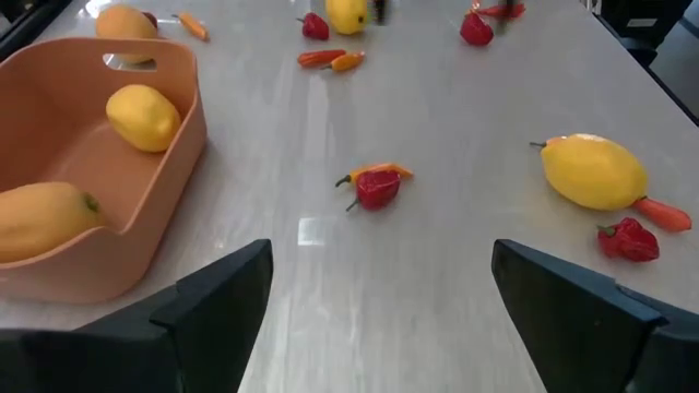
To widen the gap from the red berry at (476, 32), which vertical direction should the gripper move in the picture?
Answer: Down.
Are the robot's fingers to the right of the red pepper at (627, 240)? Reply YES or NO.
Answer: NO.
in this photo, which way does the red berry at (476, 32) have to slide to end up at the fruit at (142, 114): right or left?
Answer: Left.
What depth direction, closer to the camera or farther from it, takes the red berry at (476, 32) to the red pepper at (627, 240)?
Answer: Closer.
